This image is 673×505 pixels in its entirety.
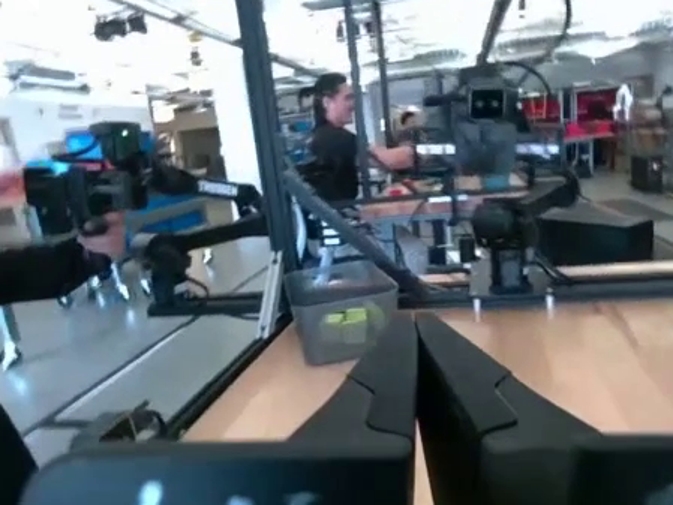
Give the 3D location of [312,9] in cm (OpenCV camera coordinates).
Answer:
(-21.3, -220.5, 446.6)

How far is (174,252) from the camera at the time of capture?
88.8 cm

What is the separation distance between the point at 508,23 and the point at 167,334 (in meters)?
4.005

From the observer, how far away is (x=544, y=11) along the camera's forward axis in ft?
14.429

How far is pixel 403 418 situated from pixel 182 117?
5.204 metres

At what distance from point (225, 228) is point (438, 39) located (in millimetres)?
4095

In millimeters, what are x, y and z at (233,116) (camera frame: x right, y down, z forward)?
(-997, -1324, 4839)

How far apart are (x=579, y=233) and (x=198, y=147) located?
365.8 centimetres

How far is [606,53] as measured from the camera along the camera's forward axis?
14.769 ft

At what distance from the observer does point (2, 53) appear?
452.4 centimetres

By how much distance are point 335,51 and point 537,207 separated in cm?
421.6

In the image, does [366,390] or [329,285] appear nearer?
[366,390]

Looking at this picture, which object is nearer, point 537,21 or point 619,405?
point 619,405

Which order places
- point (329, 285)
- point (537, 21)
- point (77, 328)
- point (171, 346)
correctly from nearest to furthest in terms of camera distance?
point (329, 285)
point (171, 346)
point (77, 328)
point (537, 21)

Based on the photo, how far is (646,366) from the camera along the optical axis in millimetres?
499

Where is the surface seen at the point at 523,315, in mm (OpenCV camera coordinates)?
(269, 90, 683)

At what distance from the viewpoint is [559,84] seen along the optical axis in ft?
15.206

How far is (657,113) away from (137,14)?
5.054 m

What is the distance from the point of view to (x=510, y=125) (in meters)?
0.572

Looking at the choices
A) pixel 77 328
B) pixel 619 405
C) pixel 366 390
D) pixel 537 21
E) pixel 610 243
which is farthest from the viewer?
pixel 537 21

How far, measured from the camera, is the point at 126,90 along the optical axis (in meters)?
4.792

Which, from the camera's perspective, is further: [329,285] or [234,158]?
[234,158]

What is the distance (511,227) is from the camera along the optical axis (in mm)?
717
